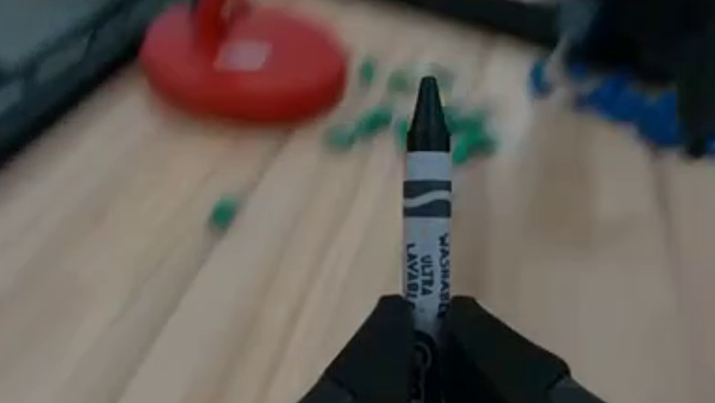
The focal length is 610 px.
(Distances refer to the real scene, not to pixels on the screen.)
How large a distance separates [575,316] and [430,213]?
257 millimetres

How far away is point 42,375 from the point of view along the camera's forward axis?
256 mm

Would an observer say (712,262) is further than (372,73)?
No

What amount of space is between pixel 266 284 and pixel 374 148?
0.458ft

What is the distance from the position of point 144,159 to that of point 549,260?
249mm

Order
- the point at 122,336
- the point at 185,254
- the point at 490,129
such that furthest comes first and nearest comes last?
1. the point at 490,129
2. the point at 185,254
3. the point at 122,336

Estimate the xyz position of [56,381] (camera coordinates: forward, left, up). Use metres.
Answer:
(0.255, 0.126, -0.076)

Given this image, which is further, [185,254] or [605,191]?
[605,191]

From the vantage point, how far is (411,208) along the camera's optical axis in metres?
0.099

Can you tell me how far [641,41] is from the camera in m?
0.207

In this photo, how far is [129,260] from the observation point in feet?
1.016

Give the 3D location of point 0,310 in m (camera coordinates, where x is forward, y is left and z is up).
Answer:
(0.277, 0.161, -0.050)

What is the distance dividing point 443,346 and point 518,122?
15.49 inches

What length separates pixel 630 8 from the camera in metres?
0.210

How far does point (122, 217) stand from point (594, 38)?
432 millimetres

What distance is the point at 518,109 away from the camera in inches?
18.81

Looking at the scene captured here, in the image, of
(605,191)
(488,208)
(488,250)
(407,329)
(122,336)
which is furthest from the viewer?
(605,191)

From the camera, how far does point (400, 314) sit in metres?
0.096

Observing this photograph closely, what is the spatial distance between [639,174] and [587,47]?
0.162 metres

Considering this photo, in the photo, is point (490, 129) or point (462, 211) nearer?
point (462, 211)

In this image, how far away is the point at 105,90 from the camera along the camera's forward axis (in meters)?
0.416

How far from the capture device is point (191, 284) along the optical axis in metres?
0.303

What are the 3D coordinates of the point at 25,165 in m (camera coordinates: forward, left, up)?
(0.351, 0.189, 0.020)
